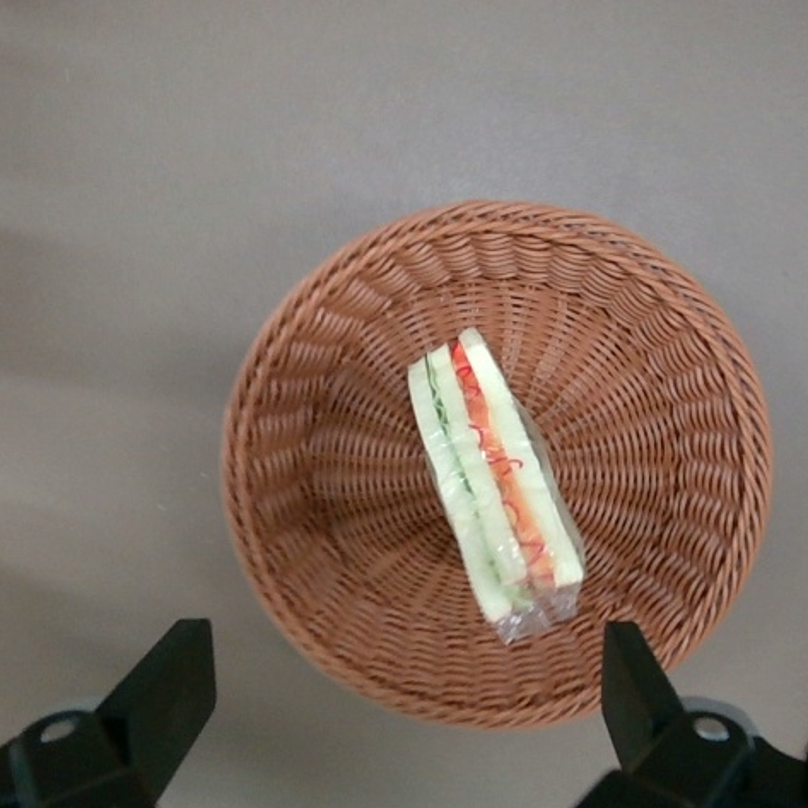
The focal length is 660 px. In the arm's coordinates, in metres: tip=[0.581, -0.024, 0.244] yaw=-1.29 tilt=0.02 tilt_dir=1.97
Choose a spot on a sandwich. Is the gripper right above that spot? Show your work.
Sandwich: pixel (494, 487)
Going straight down, the gripper lands at: (442, 473)
Error right in the image: about 0.025 m
Error up in the image: about -0.004 m
Image right, in the arm's axes = (cos(yaw), sin(yaw)) = (cos(-1.29), sin(-1.29)) = (0.277, -0.961)
Image up, in the arm's axes = (-sin(yaw), cos(yaw)) = (0.961, 0.277)
Move = error right * image right + error up * image up = 0.025 * (0.277, -0.961) + (-0.004) * (0.961, 0.277) = (0.003, -0.025) m
Goal = tip + move = (0.581, -0.024) + (0.003, -0.025) = (0.584, -0.049) m
Length of the move = sqrt(0.003^2 + (-0.025)^2) = 0.025 m
Lined up (within 0.02 m)? 0.025 >= 0.02, so no
